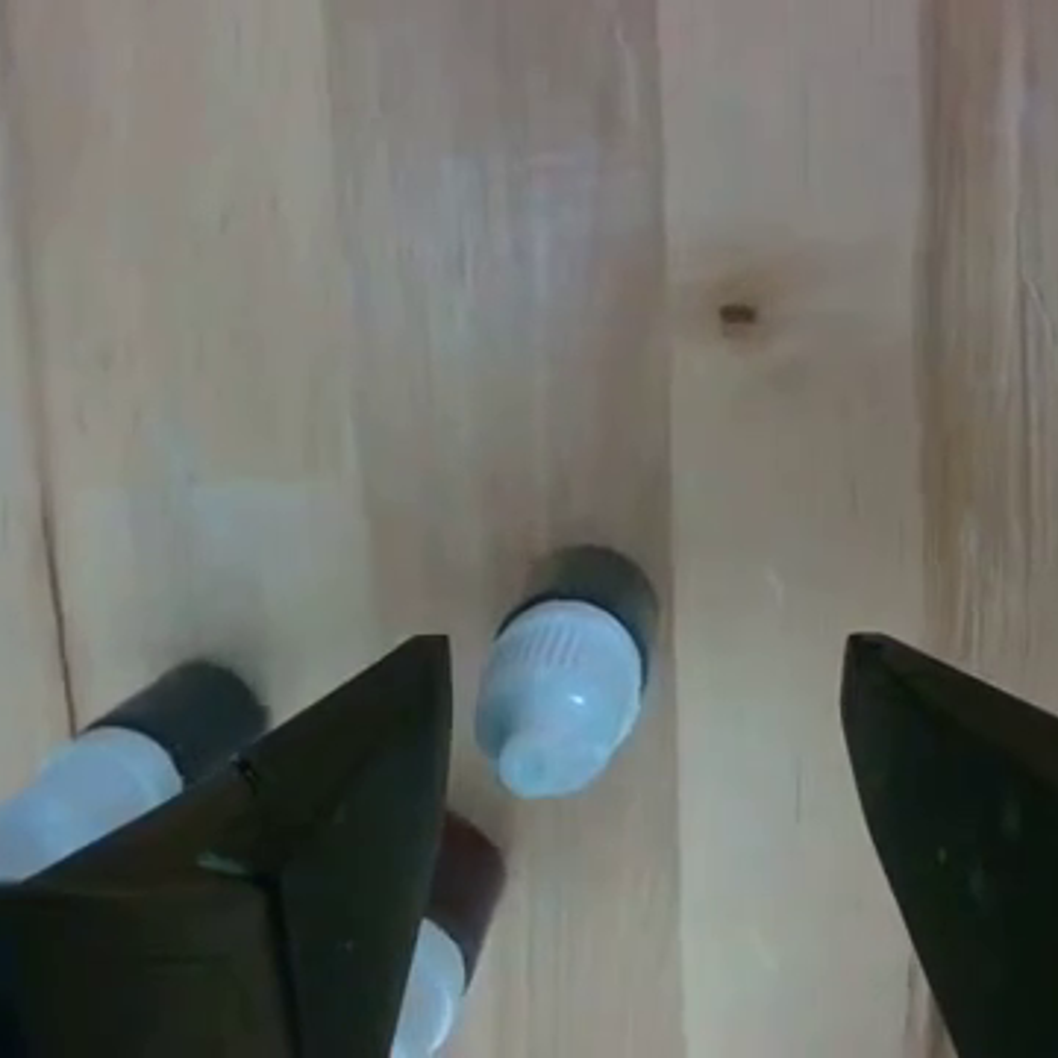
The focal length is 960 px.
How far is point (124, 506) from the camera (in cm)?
14.1
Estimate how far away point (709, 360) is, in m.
0.13
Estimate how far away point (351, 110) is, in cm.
12.6
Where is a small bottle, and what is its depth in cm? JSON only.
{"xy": [571, 650], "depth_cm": 10.4}
